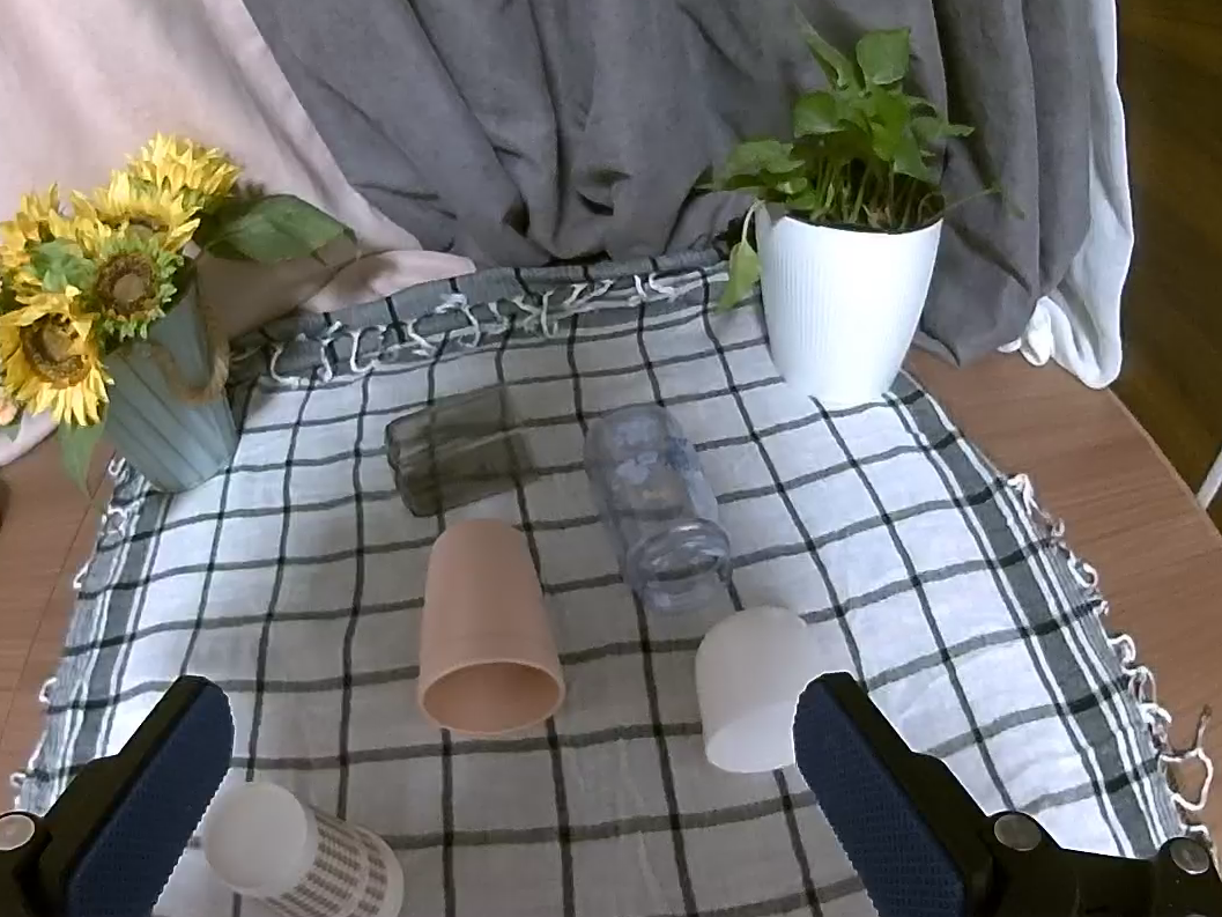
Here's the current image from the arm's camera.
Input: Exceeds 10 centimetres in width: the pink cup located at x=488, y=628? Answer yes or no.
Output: no
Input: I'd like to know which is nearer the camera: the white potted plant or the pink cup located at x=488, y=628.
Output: the pink cup
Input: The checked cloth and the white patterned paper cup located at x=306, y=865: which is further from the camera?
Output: the checked cloth
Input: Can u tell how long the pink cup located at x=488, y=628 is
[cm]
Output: 12.5 centimetres
